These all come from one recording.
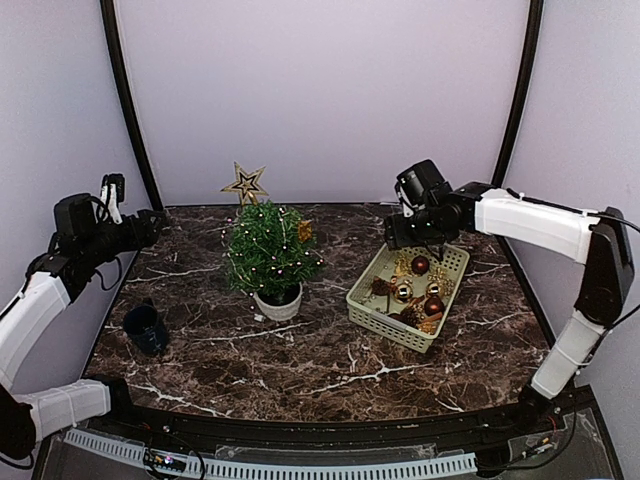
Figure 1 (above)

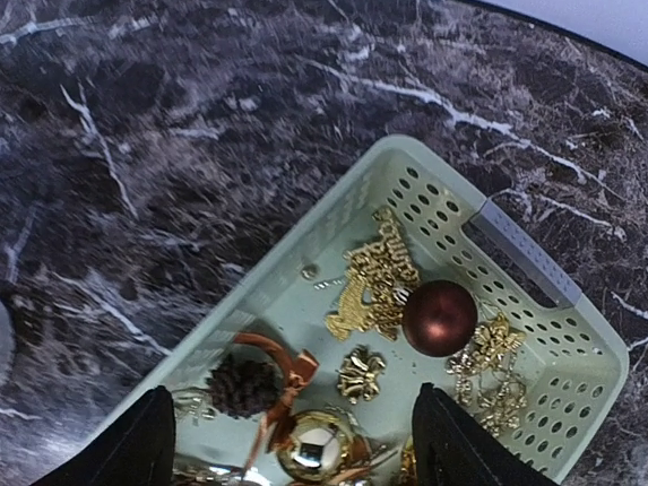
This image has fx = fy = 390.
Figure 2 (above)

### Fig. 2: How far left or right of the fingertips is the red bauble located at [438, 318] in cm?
8.5 centimeters right

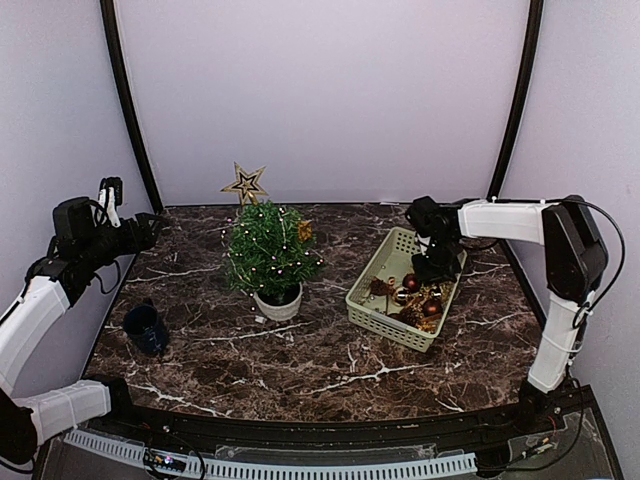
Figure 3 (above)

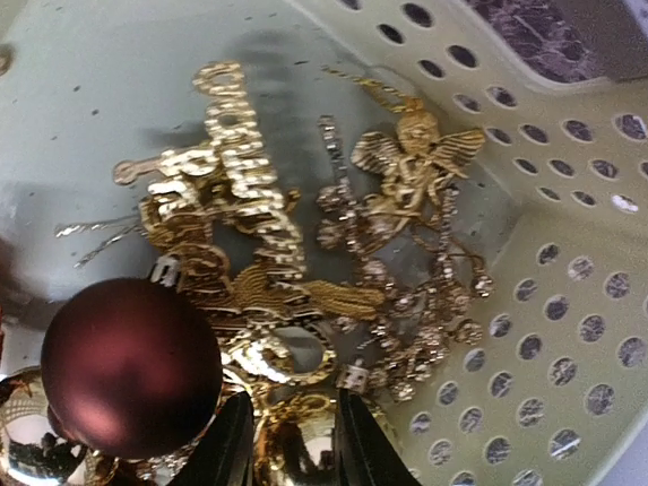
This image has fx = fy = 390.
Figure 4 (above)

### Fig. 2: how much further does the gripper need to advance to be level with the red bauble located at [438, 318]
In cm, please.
10.4 centimeters

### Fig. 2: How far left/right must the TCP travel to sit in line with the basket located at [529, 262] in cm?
12.7 centimeters right

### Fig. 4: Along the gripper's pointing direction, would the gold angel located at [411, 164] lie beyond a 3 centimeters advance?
yep

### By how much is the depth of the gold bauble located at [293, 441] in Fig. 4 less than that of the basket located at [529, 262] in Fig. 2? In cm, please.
8.1 centimeters

